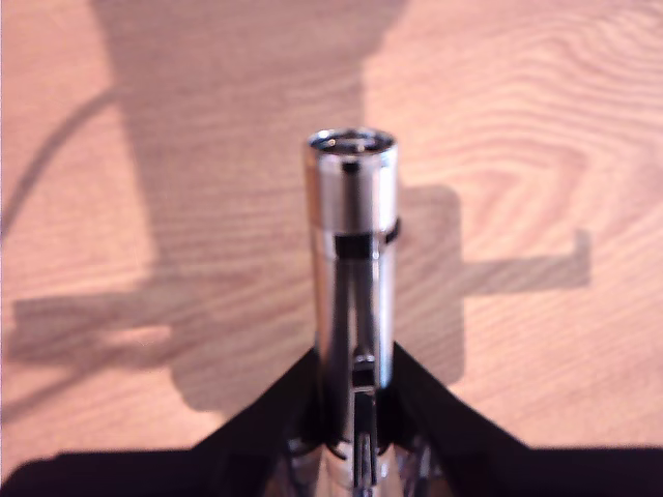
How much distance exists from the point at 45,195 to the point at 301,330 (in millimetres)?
88

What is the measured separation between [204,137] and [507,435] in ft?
0.382

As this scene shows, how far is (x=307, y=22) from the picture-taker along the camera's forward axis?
143 mm

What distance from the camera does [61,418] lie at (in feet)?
0.494

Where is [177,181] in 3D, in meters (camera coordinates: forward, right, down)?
(0.145, -0.051, -0.024)

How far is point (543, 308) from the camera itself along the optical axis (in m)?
0.160

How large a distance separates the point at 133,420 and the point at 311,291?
0.071 metres

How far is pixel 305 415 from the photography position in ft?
0.317

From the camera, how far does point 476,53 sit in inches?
5.84

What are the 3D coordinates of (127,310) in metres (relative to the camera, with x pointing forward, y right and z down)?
(0.148, -0.068, 0.016)

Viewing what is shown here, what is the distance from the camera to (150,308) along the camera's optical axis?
0.488 feet

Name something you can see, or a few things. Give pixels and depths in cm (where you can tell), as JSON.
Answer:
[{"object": "metallic laser pointer", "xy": [352, 238]}, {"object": "table", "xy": [539, 124], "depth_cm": 15.3}]

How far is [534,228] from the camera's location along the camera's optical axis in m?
0.156

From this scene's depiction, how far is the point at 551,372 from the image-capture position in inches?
6.40

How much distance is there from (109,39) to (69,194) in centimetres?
4.7
